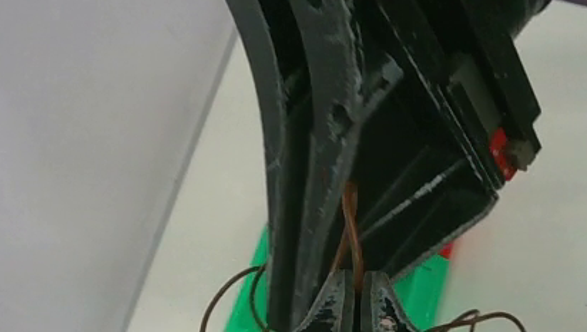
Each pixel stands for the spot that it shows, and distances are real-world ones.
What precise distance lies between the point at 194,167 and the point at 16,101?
23.2 centimetres

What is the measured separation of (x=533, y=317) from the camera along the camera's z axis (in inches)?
19.83

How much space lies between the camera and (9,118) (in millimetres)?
695

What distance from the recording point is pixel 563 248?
1.705 feet

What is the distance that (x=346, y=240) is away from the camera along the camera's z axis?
7.17 inches

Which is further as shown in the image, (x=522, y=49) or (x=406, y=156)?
(x=522, y=49)

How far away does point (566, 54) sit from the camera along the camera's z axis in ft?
2.035

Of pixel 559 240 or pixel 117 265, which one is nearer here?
pixel 559 240

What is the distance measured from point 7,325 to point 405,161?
2.025 ft

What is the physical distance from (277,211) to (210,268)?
1.870ft

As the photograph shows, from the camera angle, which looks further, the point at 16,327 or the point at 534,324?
the point at 16,327

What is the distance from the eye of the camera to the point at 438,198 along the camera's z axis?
190 millimetres

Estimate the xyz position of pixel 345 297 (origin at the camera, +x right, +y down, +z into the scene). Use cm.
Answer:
(1.0, 2.6, 12.1)

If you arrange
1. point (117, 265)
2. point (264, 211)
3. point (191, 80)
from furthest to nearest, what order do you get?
point (191, 80), point (117, 265), point (264, 211)

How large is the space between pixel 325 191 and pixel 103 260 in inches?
26.02

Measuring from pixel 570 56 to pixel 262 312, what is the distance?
0.408 meters

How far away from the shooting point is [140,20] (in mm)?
845

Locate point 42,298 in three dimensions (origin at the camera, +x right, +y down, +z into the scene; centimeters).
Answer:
(-27.6, 14.8, 70.9)

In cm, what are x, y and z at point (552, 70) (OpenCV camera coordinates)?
(26.9, -10.0, 62.1)

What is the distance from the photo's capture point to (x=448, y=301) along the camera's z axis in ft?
1.817

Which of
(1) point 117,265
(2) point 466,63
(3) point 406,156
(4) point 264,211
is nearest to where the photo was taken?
(2) point 466,63

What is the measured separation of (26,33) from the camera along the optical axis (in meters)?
0.718

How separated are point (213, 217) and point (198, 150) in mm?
122
